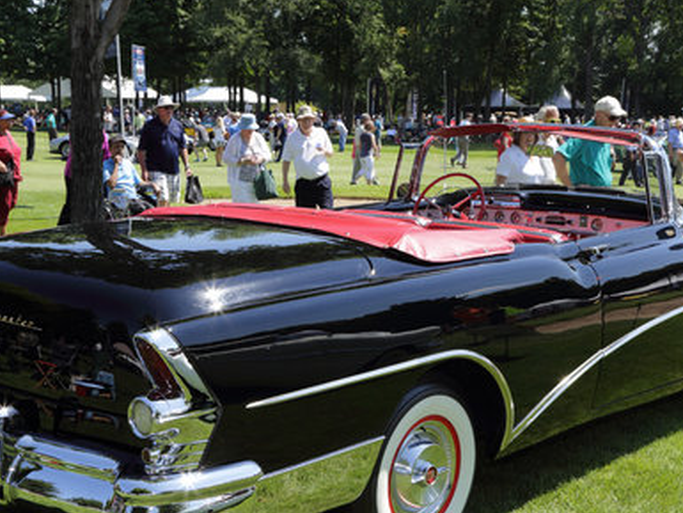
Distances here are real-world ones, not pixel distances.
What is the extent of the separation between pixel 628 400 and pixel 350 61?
57520 millimetres

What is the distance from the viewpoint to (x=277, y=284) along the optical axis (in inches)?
122

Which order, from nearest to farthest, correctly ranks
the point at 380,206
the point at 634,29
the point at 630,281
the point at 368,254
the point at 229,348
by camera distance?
1. the point at 229,348
2. the point at 368,254
3. the point at 630,281
4. the point at 380,206
5. the point at 634,29

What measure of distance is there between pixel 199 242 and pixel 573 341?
1.57 m

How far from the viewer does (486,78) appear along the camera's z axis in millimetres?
62071

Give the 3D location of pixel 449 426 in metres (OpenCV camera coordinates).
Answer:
(0.41, 0.64, 3.57)

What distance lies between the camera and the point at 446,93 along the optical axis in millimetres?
59153

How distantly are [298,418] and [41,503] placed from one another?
0.80 metres

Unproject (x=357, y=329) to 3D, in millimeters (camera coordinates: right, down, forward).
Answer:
(52, 236, 3098)

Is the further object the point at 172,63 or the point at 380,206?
the point at 172,63

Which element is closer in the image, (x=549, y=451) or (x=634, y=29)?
(x=549, y=451)

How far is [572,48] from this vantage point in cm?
5817

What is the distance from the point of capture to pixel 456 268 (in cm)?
362

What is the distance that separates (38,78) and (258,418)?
6012 centimetres

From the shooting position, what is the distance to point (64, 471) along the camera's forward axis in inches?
110

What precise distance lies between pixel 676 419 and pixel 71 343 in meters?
3.68

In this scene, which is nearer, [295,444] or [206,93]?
[295,444]

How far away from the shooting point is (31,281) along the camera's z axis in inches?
123

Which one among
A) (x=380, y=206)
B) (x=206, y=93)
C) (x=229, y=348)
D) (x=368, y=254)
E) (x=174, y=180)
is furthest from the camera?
(x=206, y=93)

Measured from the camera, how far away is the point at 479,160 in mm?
12283

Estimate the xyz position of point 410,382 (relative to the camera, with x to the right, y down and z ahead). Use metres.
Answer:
(0.24, 0.44, 3.31)

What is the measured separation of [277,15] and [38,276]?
55262 millimetres

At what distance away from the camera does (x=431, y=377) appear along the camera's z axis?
3.48m
